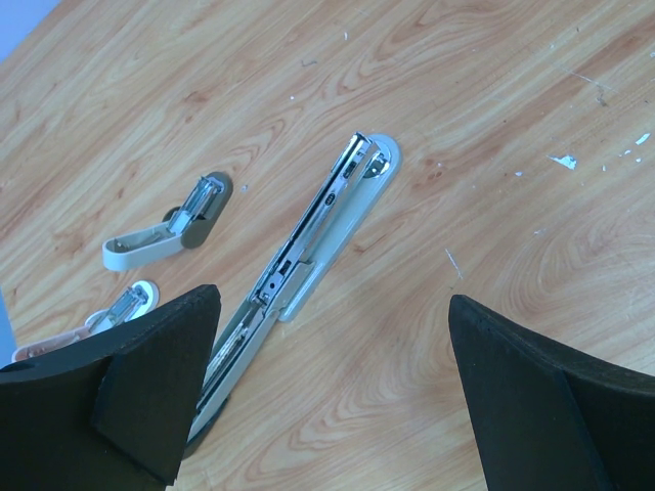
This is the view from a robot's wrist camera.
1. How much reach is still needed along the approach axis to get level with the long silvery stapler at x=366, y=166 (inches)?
Approximately 5.5 in
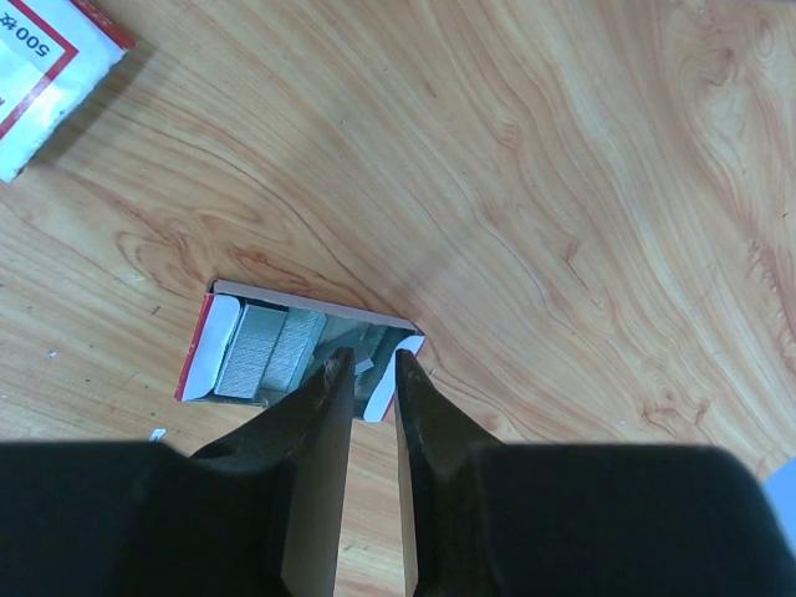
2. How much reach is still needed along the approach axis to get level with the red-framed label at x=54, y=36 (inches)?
Approximately 0.6 in
